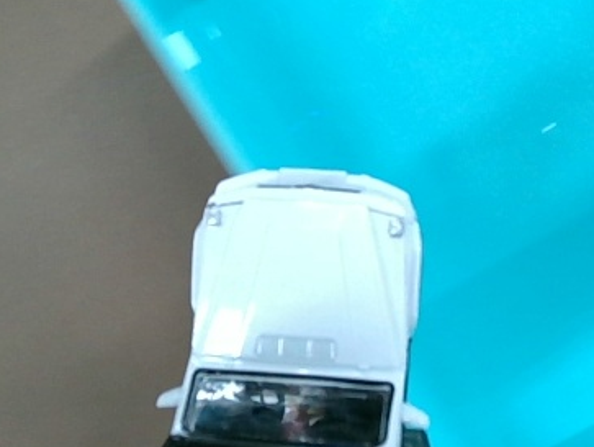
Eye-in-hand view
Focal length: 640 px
**Question:** Point 5,326 and the jeep at 303,303: which one is nearer to the camera? Use a full sentence.
**Answer:** From the camera's viewpoint, the closer of point 5,326 and the jeep at 303,303 is the jeep at 303,303.

**Question:** How far off is the jeep at 303,303 from point 92,379? Answer in cm. Use a full sentence.
**Answer:** As the crow flies, point 92,379 to the jeep at 303,303 is 23.3 cm.

**Question:** Is point 339,56 less than 50 cm away from where the picture was taken?
**Answer:** Yes

**Question:** how far away is point 66,195 from the camera in this shot
Answer in cm. Use a full sentence.
**Answer:** Point 66,195 sits 31.3 cm from the camera.

**Question:** If I'm looking through this camera, how far away is point 92,379? Answer in cm. Use a full sentence.
**Answer:** From the viewpoint of this photo, point 92,379 is 32.9 cm away.

